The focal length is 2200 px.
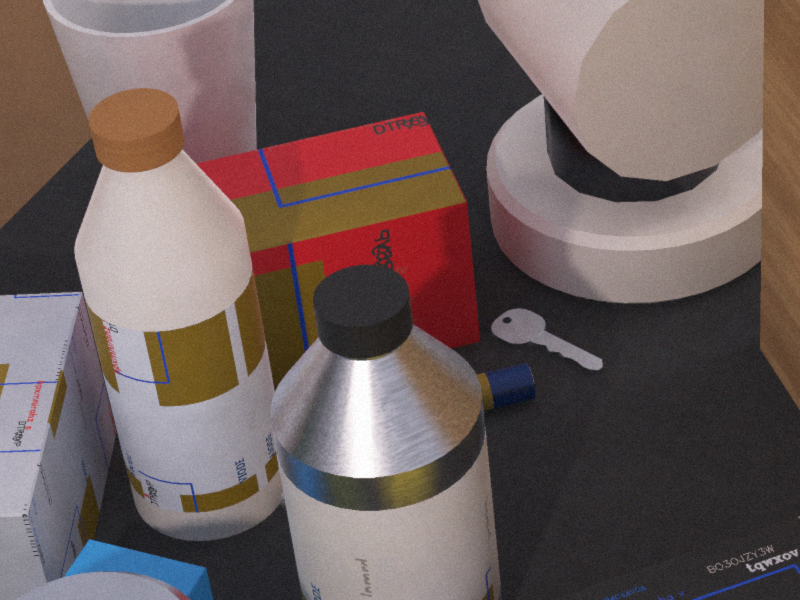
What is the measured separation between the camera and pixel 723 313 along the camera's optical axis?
0.884 meters

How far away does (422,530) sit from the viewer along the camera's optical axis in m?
0.701

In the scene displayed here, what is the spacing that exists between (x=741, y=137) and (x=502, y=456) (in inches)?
6.24

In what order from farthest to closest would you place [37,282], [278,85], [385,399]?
[278,85], [37,282], [385,399]

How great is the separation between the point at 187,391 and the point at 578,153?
0.208 metres

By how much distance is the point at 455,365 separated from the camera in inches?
27.71

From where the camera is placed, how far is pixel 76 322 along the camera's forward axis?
0.806 meters

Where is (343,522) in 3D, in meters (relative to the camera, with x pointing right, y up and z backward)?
(-0.018, -0.071, -0.698)

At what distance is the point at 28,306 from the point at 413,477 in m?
0.197

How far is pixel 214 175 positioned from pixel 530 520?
18.8 centimetres

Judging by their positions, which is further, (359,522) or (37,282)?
(37,282)

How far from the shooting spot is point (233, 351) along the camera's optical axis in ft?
2.515

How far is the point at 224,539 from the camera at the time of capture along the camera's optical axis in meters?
0.813

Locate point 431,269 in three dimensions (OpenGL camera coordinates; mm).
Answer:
(12, 12, -855)

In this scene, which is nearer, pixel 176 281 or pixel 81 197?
pixel 176 281

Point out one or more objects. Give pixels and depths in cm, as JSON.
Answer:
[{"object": "key", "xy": [534, 334], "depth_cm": 88.0}]

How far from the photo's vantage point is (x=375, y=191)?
0.848 m

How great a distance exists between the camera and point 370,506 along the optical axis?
691 mm
